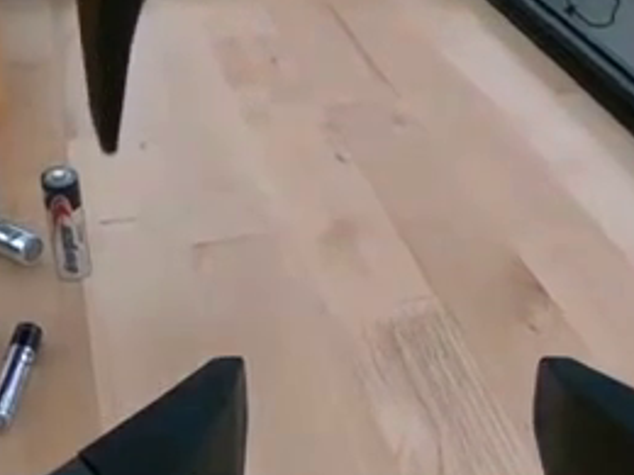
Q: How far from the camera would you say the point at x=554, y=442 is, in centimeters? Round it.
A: 10 centimeters
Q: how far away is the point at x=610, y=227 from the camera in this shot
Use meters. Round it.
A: 0.39 meters
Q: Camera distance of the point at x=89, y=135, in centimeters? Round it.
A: 42 centimeters
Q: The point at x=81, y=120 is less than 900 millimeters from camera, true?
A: Yep
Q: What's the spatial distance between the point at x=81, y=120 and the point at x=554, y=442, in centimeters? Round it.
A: 38 centimeters
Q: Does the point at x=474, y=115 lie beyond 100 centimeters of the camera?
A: Nope
